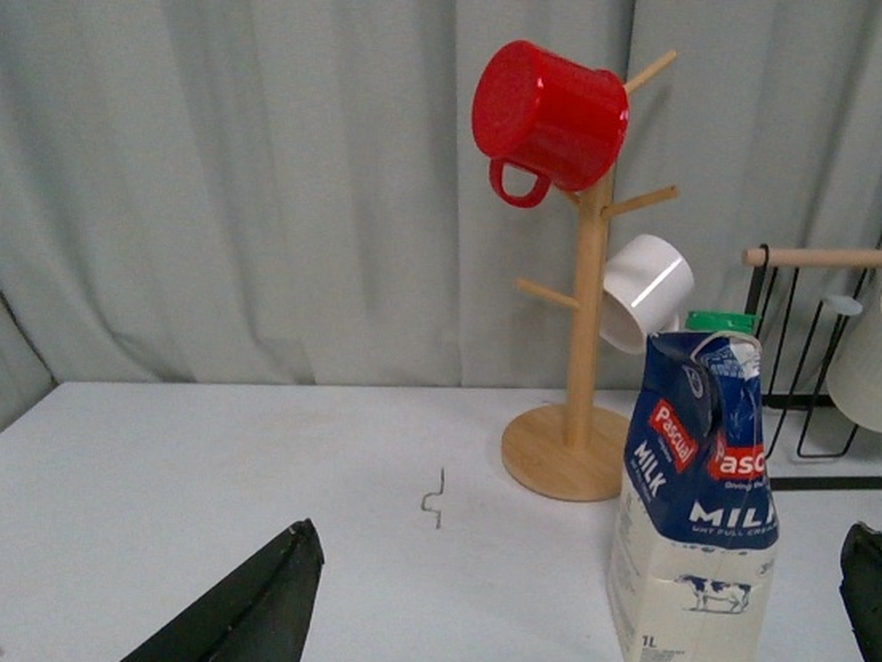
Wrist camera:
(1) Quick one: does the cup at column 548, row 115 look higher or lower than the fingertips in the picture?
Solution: higher
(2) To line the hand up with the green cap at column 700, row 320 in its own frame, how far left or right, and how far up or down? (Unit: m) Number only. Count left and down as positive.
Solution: (-0.081, 0.052)
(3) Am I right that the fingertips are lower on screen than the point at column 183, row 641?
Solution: nope
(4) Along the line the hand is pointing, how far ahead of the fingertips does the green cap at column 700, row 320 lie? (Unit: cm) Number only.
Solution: 20.1
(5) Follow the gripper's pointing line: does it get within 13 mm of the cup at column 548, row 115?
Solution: nope
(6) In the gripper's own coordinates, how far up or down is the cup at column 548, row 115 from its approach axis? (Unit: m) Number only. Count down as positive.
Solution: -0.028
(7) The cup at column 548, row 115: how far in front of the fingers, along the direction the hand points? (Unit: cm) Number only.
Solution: 29.3
